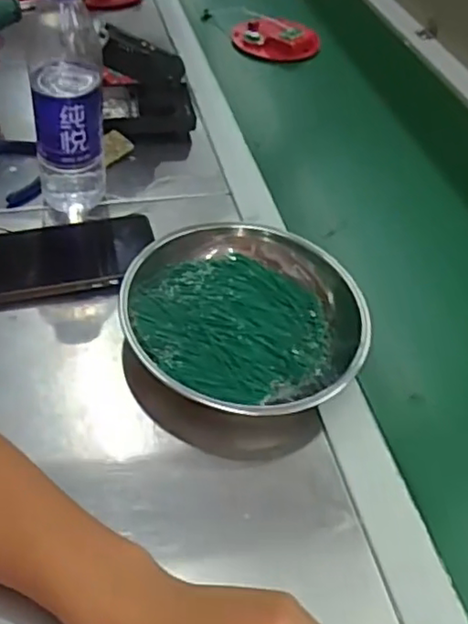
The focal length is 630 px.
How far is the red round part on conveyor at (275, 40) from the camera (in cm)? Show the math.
Edge pixels: (230, 33), (320, 47)
Real size ~ 12.9 cm
Apparent size = sqrt((320 - 230)**2 + (47 - 33)**2) = 91 px
Depth = focal length * real size / apparent size = 630 * 12.9 / 91 = 89.3 cm
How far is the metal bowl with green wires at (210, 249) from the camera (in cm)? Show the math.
Edge pixels: (119, 320), (371, 320)
Real size ~ 20.0 cm
Apparent size = 371 - 119 = 252 px
Depth = focal length * real size / apparent size = 630 * 20.0 / 252 = 50.0 cm
